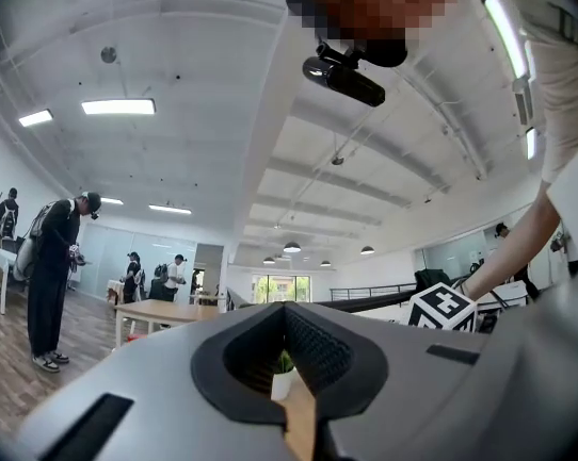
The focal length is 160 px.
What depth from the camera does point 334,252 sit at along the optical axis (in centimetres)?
822.0

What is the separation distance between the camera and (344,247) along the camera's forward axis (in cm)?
771.5

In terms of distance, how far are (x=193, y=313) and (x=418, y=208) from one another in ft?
22.190

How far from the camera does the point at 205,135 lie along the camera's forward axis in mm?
2535

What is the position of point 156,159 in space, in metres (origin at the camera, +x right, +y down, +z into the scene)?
(-3.086, -1.649, 2.884)

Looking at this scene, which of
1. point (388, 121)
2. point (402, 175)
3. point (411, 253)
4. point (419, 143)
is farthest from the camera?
point (411, 253)

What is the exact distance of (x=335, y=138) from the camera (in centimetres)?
261.0

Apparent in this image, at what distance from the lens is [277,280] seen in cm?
750.4

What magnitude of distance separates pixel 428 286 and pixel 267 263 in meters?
6.931

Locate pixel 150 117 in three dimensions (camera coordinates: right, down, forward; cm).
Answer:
(-245.4, -200.8, 192.4)

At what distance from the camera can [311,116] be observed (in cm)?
222.1

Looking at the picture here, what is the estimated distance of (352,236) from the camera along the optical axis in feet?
23.405

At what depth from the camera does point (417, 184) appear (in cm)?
393.6

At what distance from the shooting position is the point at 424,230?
184.97 inches

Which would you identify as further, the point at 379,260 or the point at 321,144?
the point at 379,260

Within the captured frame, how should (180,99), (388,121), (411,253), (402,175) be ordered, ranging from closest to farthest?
(180,99) < (388,121) < (402,175) < (411,253)

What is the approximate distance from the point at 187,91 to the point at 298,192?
3.479 m

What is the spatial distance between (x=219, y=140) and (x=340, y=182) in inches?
118.90

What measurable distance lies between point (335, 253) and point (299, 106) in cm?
714.1

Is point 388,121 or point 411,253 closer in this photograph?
point 388,121

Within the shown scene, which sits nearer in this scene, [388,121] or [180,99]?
[180,99]

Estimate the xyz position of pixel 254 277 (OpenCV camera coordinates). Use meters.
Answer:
(-1.605, 2.203, 7.282)

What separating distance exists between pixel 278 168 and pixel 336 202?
2412 millimetres
